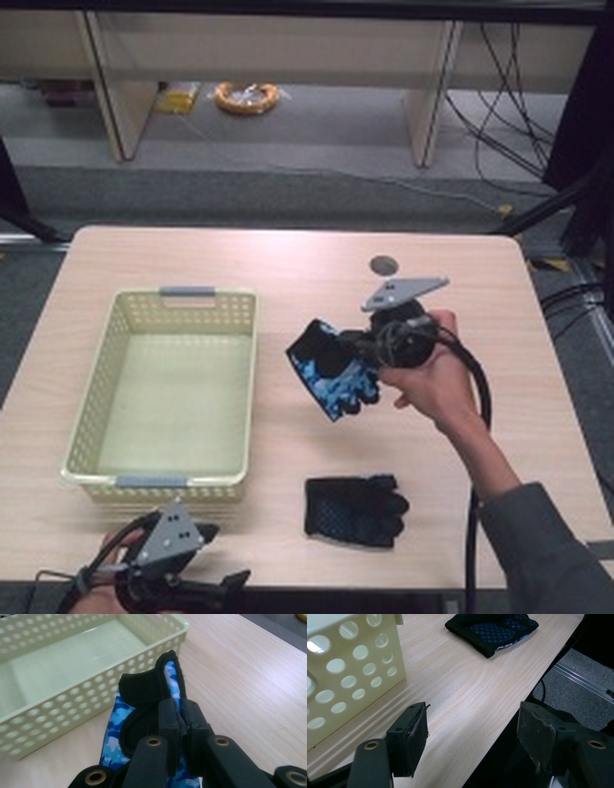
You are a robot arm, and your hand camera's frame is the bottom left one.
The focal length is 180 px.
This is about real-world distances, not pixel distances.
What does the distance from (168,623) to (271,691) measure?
0.20 meters

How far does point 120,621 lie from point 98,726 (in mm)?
245

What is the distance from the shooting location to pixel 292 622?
48.86 inches

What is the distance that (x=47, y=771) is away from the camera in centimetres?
22.1

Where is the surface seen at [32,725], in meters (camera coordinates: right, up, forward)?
(-0.131, -0.026, 0.197)

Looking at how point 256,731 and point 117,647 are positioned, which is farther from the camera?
point 117,647

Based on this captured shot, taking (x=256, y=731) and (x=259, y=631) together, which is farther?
(x=259, y=631)

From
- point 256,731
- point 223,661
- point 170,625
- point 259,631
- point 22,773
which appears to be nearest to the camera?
point 22,773

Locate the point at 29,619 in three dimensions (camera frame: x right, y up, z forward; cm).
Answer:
(-20.6, 13.6, 30.2)

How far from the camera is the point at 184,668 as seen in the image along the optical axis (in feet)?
1.01

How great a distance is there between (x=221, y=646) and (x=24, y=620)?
347 millimetres

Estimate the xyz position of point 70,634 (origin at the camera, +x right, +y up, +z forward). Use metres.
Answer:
(-0.162, 0.130, 0.356)

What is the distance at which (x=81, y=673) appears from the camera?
1.012 feet

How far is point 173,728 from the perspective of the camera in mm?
74

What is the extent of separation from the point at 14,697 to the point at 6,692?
2.0cm

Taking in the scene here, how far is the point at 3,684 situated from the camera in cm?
29.7

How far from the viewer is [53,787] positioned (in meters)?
0.21

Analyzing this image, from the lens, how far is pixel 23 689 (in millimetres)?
291

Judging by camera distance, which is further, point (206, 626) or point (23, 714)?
point (206, 626)

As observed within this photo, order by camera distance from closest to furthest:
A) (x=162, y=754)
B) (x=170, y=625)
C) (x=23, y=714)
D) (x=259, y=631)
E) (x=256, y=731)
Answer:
1. (x=162, y=754)
2. (x=23, y=714)
3. (x=256, y=731)
4. (x=170, y=625)
5. (x=259, y=631)

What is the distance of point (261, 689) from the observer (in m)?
0.28

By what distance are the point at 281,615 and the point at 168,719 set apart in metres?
1.66

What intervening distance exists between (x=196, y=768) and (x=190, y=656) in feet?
0.91
